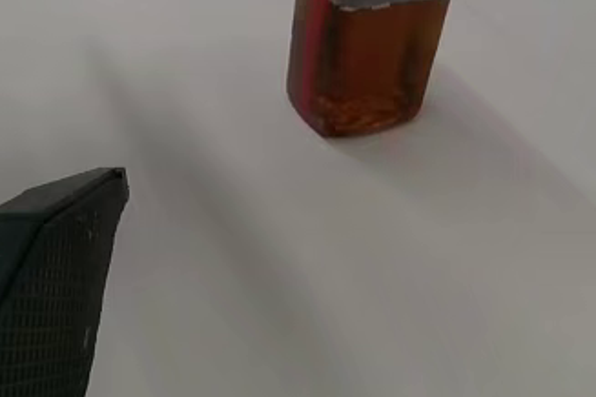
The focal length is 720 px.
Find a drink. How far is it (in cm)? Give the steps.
Location: (361, 59)
Opposite edges: (290, 53), (429, 72)
Size in pixels = sqrt((429 - 290)^2 + (72 - 53)^2) = 140 px
Actual size: about 5.9 cm
Distance from the camera = focal length * actual size / size in pixels = 720 * 5.9 / 140 = 30.3 cm
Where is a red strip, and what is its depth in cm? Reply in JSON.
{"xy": [308, 48], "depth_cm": 29.0}
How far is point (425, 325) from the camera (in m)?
0.23
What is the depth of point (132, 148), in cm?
28.9
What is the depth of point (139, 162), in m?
0.28
